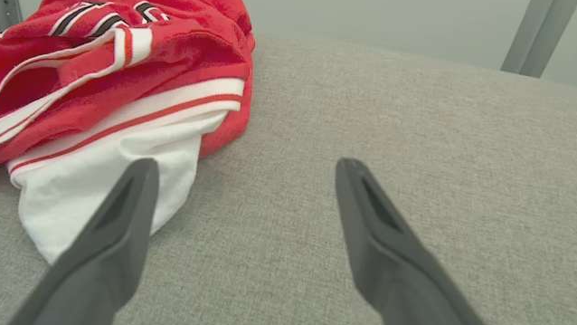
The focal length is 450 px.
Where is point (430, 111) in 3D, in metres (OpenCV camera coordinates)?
(0.109, -0.040, 0.359)

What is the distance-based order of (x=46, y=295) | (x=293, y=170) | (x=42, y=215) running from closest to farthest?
(x=46, y=295) → (x=42, y=215) → (x=293, y=170)

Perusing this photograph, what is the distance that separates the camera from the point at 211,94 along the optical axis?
0.214 meters

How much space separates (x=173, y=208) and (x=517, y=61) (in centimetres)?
73.6

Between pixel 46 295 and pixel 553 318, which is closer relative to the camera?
pixel 46 295

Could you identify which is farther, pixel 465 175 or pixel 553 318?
pixel 465 175

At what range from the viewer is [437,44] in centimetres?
77.8

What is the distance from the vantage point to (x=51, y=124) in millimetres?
213

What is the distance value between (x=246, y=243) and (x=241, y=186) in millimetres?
42

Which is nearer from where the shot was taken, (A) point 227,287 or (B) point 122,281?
(B) point 122,281

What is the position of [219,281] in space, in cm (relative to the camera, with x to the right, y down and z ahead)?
(-3.3, 5.7, 21.2)

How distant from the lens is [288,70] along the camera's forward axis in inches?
15.35

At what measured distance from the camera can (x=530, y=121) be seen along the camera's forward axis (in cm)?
37.0

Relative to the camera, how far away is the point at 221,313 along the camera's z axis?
0.201m

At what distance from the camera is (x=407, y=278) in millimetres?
77

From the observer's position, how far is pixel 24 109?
0.739 feet

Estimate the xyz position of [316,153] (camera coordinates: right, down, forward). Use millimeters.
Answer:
(18, -6, 295)

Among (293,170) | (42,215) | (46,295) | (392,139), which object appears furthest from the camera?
(392,139)

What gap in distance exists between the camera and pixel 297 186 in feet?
0.876

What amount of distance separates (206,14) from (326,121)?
0.124 m

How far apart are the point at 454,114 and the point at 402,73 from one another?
76 millimetres

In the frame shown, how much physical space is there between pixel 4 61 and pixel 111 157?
5.13 inches
